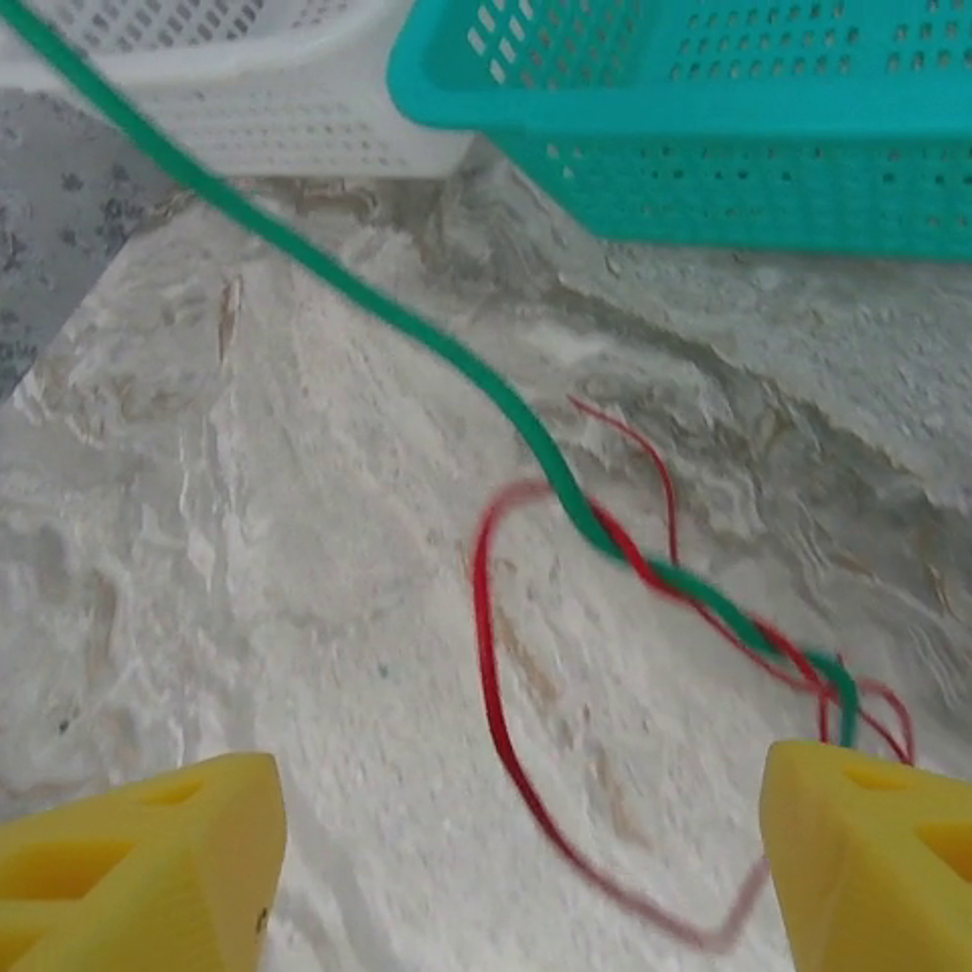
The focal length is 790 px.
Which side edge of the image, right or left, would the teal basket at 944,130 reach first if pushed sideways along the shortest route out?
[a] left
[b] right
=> [b]
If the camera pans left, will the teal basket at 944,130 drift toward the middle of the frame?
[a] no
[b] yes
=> [a]
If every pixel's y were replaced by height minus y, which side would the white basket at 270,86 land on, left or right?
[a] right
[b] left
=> [b]
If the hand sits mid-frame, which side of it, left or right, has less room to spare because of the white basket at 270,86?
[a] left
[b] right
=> [a]
